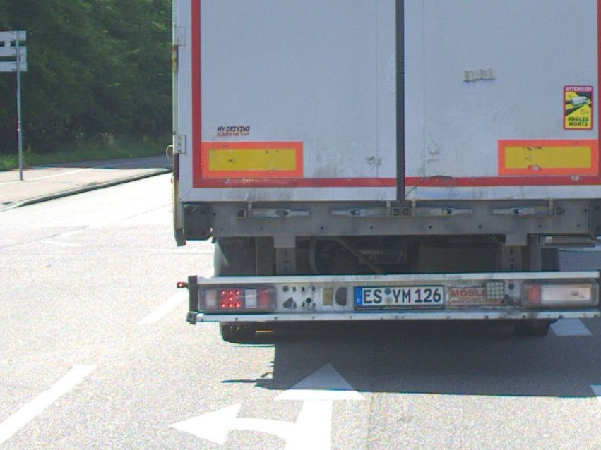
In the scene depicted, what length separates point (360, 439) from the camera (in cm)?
1149

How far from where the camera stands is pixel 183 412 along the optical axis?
1258 centimetres

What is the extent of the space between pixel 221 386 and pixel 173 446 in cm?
228

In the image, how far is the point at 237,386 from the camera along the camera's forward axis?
1353 cm

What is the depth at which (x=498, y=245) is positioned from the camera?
1442 cm

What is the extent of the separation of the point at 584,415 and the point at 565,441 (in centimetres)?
85

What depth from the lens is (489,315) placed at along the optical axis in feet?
44.0

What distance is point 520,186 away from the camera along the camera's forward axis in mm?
13045

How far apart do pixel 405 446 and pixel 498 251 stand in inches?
152

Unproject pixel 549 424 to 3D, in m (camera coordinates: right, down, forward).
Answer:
(1.27, 1.01, 12.31)

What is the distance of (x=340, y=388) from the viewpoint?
1345 centimetres

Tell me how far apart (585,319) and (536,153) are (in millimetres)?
1028

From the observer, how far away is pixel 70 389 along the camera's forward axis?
44.4 feet

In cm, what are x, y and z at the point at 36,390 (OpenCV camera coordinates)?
(-146, 91, 1357)

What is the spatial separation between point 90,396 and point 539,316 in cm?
250

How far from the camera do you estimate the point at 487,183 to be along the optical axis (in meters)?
13.1

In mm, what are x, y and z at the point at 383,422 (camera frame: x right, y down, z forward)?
(423, 1004, 12427)

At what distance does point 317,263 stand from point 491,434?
402 centimetres
